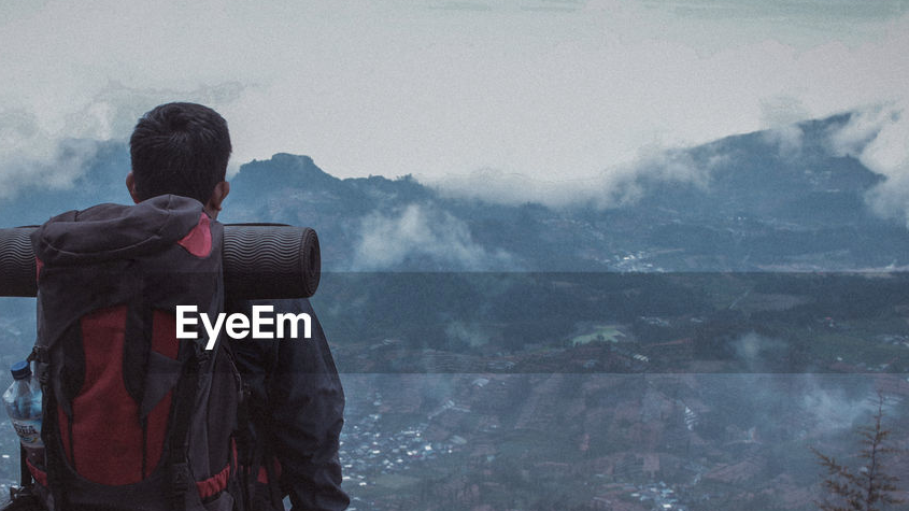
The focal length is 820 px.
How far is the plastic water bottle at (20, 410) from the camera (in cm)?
184.8
